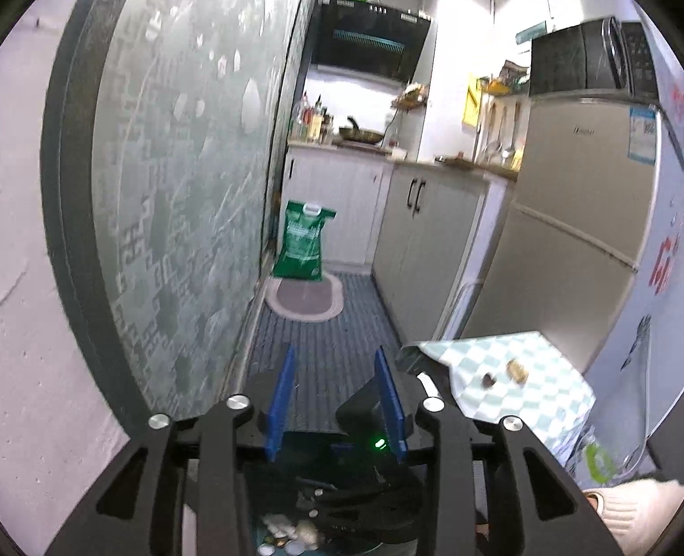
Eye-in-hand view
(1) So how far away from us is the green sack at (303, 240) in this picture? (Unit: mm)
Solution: Roughly 1451 millimetres.
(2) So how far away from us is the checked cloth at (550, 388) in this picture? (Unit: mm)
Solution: Roughly 320 millimetres.
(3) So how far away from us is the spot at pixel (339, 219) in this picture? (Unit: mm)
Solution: Roughly 1533 millimetres.
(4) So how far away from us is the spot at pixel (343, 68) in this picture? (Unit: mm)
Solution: Roughly 1482 millimetres.
